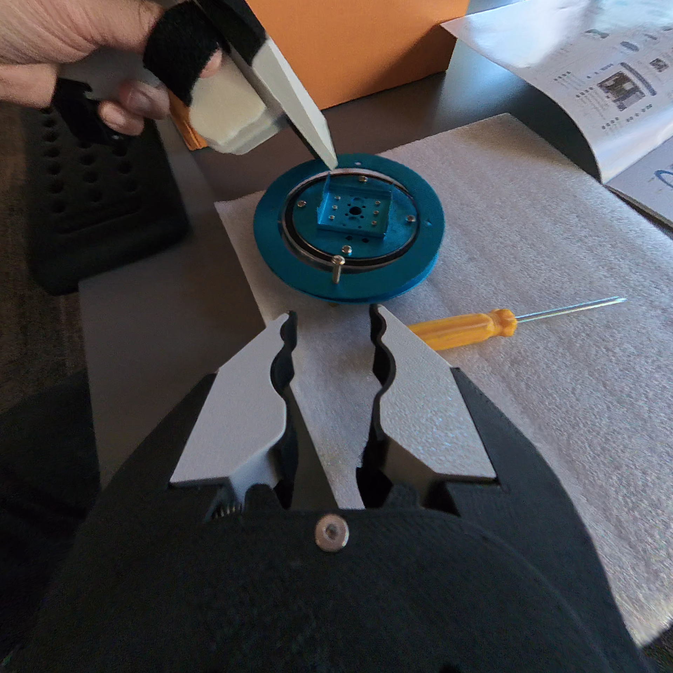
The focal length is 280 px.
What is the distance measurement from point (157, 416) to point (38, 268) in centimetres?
13.1

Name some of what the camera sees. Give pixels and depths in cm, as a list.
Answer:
- yellow-handled screwdriver (462, 331): 15.3 cm
- small screw (337, 269): 15.4 cm
- orange box (364, 47): 24.7 cm

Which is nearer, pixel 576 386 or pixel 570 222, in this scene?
pixel 576 386

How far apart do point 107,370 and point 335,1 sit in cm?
30.5

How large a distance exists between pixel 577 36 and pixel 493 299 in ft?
1.005

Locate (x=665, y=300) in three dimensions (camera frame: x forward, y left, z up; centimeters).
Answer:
(17.6, -20.5, 2.3)

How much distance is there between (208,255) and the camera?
0.662 feet

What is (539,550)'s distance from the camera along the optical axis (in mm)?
51

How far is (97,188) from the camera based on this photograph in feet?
0.663

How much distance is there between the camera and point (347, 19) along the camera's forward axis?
0.223 metres

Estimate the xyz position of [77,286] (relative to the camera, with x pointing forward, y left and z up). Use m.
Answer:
(0.197, 0.180, 0.035)

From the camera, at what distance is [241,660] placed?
0.038 metres

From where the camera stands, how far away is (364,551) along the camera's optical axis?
0.048 meters

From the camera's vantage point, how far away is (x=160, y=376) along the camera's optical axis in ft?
0.540

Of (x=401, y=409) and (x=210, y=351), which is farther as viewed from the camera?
(x=210, y=351)

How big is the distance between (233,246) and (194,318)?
6.1cm

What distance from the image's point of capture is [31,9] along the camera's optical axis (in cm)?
11.1

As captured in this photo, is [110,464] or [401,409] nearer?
[401,409]
